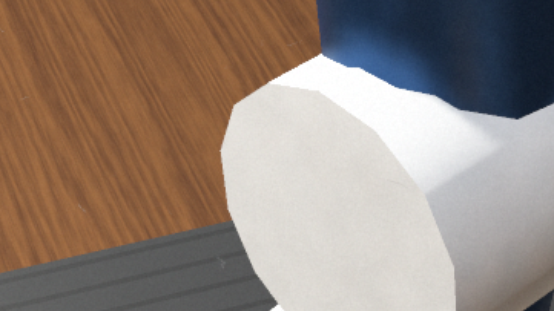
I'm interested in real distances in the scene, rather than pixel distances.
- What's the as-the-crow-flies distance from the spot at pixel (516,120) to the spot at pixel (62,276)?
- 8.8 in.
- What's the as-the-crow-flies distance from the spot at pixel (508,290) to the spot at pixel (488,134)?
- 1.5 in.
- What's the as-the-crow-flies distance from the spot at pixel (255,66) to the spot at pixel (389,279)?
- 55.3 in.
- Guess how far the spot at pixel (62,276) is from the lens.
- 23.2 in.
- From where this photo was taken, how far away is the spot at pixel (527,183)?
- 16.3 in.
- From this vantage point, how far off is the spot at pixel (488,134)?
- 16.1 in.
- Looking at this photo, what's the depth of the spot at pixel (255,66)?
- 71.6 in.
